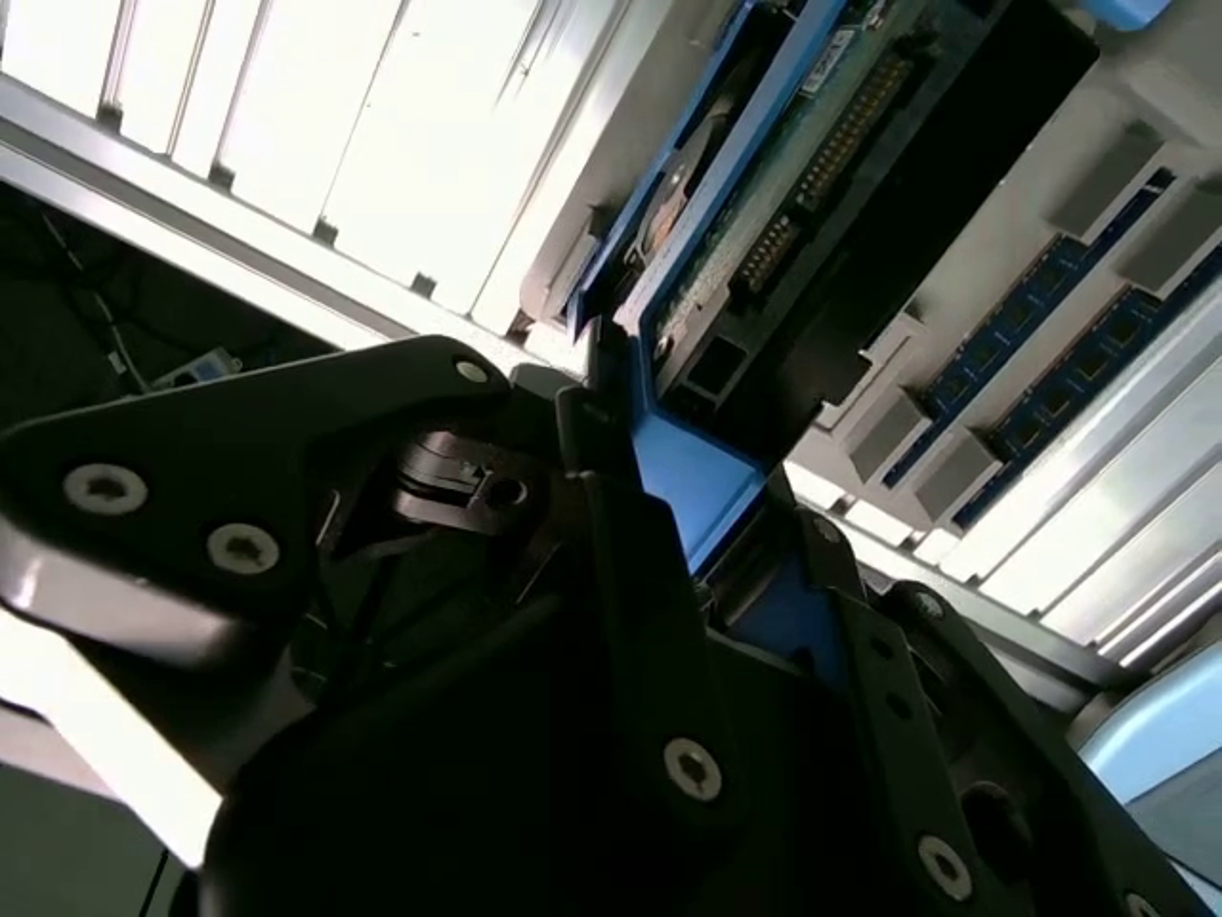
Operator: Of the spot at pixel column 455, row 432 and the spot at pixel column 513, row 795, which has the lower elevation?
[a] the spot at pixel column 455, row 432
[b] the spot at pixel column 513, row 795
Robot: a
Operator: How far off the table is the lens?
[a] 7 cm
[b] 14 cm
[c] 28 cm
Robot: c
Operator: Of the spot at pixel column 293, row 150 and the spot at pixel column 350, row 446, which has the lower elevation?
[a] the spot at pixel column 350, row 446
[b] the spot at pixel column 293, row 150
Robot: b
